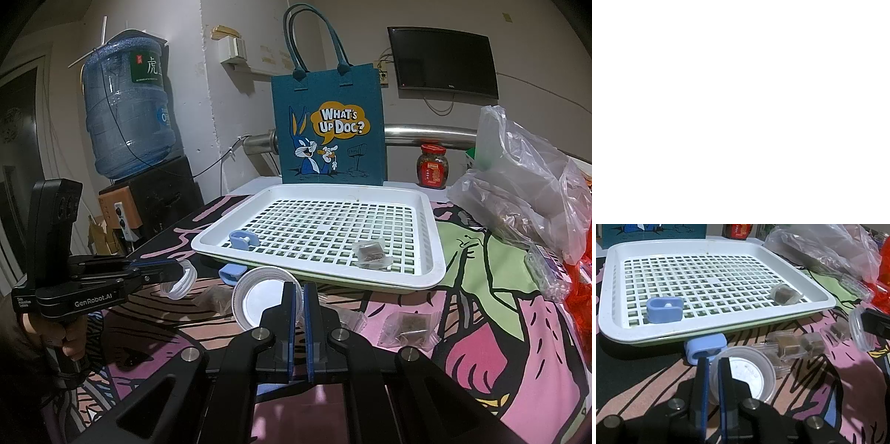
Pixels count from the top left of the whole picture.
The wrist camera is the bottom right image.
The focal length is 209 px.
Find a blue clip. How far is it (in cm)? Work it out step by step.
Location: (664, 310)
Edges: (646, 310), (683, 309)
Apparent size = √((683 − 646)² + (310 − 309)²) = 37 px
Real size ≈ 3.9 cm
Depth = focal length × real size / apparent size = 209 × 3.9 / 37 = 22.0 cm
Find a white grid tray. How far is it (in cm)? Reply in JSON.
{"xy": [608, 297], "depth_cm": 20.5}
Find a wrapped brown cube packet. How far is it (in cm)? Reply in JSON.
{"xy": [784, 295], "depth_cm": 28.5}
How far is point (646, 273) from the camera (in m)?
0.311
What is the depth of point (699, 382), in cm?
9.6
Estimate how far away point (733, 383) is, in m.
0.096
